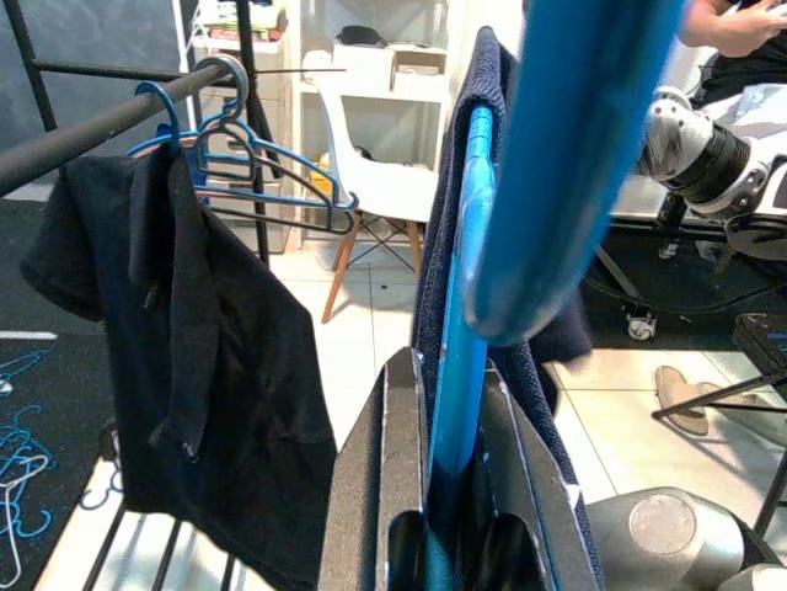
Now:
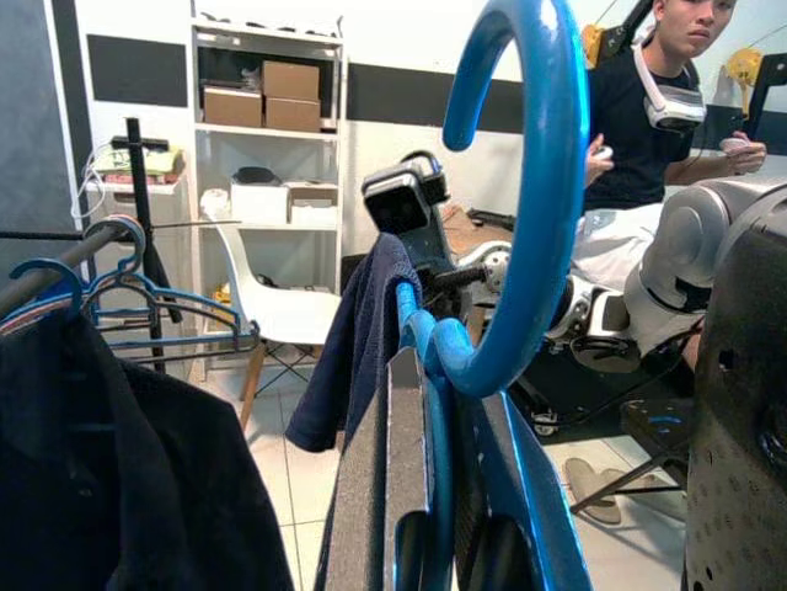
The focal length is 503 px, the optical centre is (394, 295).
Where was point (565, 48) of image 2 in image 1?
moved
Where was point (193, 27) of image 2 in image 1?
out of view
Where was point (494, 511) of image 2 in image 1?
on the gripper
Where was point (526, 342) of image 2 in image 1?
on the gripper
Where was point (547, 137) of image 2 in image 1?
moved
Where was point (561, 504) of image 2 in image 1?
on the gripper
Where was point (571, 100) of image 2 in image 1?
moved
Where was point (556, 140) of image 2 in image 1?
moved
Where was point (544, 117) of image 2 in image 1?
moved
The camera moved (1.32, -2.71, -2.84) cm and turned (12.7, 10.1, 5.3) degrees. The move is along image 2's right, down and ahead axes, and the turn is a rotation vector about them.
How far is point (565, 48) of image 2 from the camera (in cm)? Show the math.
Match in image 1: it moved, so can't triangulate
Depth ≈ 5.7 cm
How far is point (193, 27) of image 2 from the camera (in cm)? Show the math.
Match in image 1: out of view, so can't triangulate
Depth ≈ 152.6 cm
